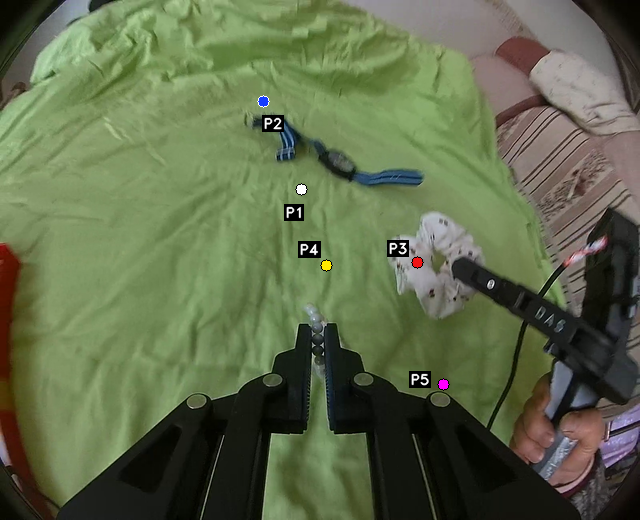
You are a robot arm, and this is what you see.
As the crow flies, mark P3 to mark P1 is 13.3 centimeters.
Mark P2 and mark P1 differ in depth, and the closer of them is mark P1.
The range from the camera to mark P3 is 16.5 centimeters.
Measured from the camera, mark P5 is 18.2 centimeters away.
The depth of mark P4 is 20.4 centimeters.
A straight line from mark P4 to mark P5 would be 15.1 centimeters long.
